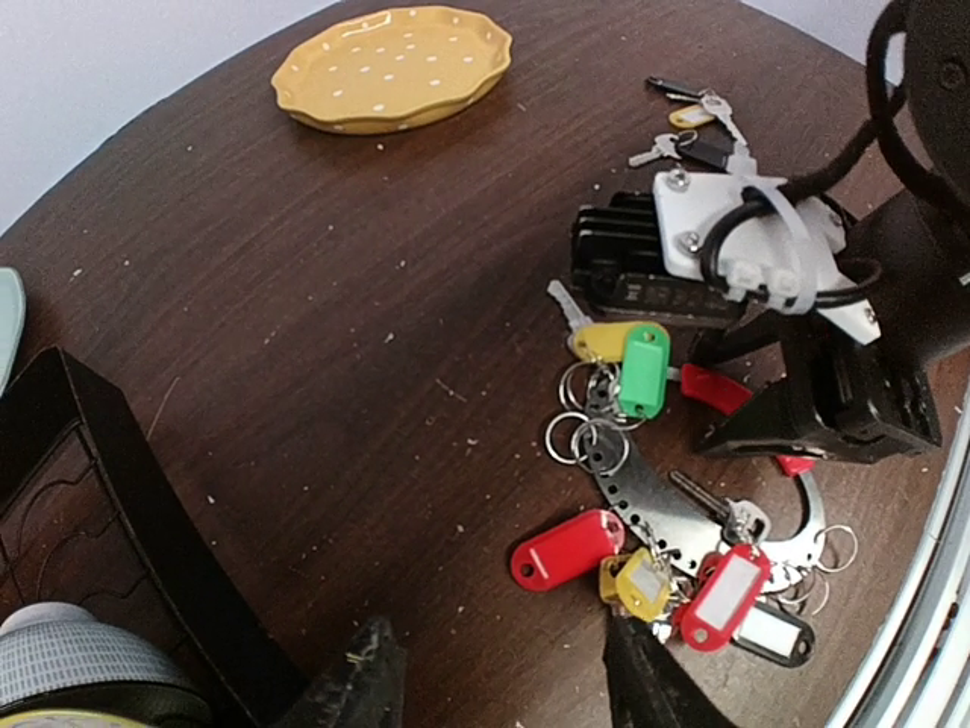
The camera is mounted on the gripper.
**Question:** If the yellow tag located at (641, 580) is the target, which direction of camera turn would correct the aim, right or left?
**Answer:** right

**Question:** Which vertical edge of the frame is not the closest one to the silver key located at (664, 144), right or left?
**Answer:** left

**Question:** Relative to the silver key located at (664, 144), is a leftward gripper move in the camera view a move toward or away from it?
**Answer:** away from

**Question:** If the green tag located at (647, 342) were shoved to the left across the picture, would it head toward the middle or the edge?
**Answer:** the middle

**Question:** Which direction, right or left, do you sweep the yellow tag located at (641, 580) to get it farther from the gripper, as the camera sees it?
**Answer:** right

